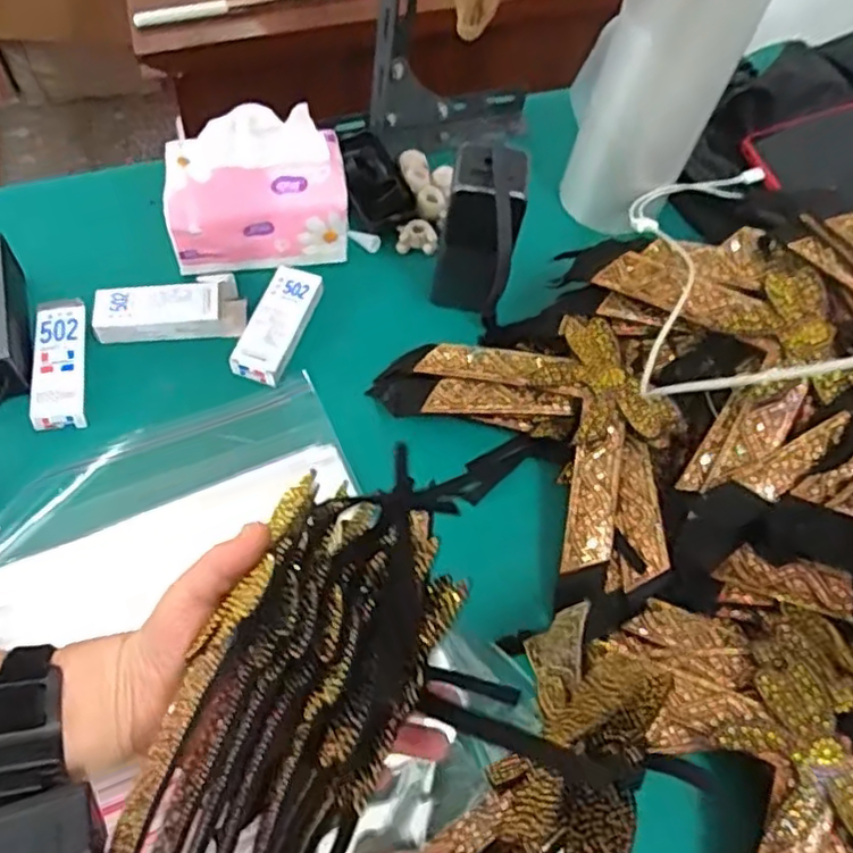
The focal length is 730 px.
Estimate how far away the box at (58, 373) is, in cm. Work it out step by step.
Opposite edges: (56, 301), (58, 429)
Actual size: about 10.0 cm
Size in pixels = sqrt((58 - 56)^2 + (429 - 301)^2) = 128 px
Depth = focal length * actual size / size in pixels = 730 * 10.0 / 128 = 57.0 cm
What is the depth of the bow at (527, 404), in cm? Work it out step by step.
Opposite edges: (420, 346), (636, 590)
Actual size: about 23.1 cm
Size in pixels = sqrt((636 - 420)^2 + (590 - 346)^2) = 326 px
Depth = focal length * actual size / size in pixels = 730 * 23.1 / 326 = 51.7 cm
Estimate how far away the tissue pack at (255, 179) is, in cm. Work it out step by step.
Opposite edges: (162, 189), (347, 189)
Actual size: about 15.3 cm
Size in pixels = 347 - 162 = 185 px
Depth = focal length * actual size / size in pixels = 730 * 15.3 / 185 = 60.4 cm
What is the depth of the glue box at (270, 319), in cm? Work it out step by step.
Opposite edges: (304, 270), (249, 380)
Actual size: about 9.8 cm
Size in pixels = sqrt((304 - 249)^2 + (380 - 270)^2) = 123 px
Depth = focal length * actual size / size in pixels = 730 * 9.8 / 123 = 58.2 cm
